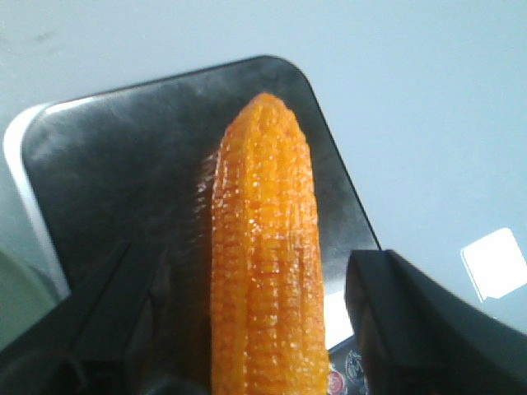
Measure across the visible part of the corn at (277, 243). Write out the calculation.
Physical span ≈ 4.0 cm
Edge pixels: (212, 244), (318, 243)
Span in the image = sqrt((318 - 212)^2 + (244 - 243)^2) = 106 px
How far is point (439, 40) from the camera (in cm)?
30.1
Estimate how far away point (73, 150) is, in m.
0.160
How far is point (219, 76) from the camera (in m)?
0.189
